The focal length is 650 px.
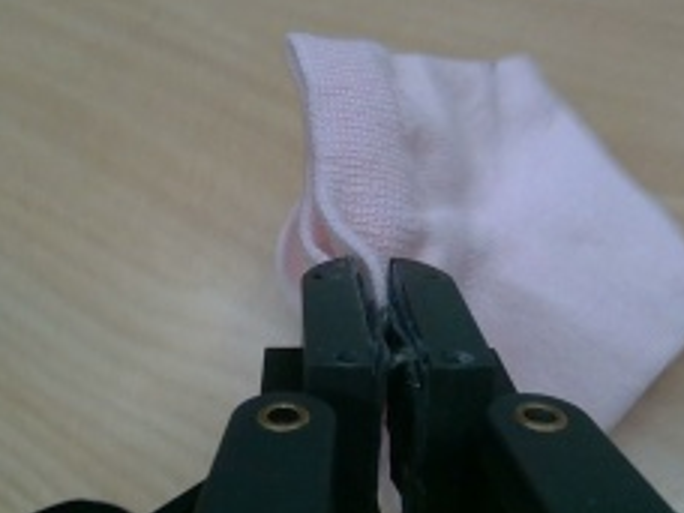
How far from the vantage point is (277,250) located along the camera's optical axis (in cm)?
16.4

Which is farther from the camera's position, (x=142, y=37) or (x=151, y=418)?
(x=142, y=37)

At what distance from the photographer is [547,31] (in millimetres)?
208

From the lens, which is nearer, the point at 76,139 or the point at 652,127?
the point at 652,127

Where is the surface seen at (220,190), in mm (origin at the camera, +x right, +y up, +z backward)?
(-37, 20, -196)

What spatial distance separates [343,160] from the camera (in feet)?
0.333

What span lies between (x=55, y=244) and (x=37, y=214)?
0.051 feet

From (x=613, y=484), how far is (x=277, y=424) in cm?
3.3

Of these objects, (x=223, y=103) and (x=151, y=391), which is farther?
(x=223, y=103)

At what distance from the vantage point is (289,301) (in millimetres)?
169

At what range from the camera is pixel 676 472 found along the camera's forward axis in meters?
0.134

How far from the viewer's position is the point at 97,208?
0.201m

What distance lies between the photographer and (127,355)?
0.560 feet

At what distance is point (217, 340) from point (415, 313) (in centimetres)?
9.5

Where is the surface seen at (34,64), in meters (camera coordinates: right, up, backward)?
(-0.117, 0.073, -0.246)

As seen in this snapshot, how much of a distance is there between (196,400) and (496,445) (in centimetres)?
10.7

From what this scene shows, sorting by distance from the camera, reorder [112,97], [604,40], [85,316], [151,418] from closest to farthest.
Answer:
[151,418] → [85,316] → [604,40] → [112,97]

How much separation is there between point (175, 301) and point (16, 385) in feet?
0.157

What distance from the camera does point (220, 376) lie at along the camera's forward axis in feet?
0.533

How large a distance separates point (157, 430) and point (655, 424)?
0.113m

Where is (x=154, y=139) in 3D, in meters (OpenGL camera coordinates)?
(-0.061, 0.038, -0.213)

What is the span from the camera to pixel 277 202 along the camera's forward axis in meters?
0.190

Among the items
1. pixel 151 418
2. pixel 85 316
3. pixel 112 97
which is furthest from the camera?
pixel 112 97
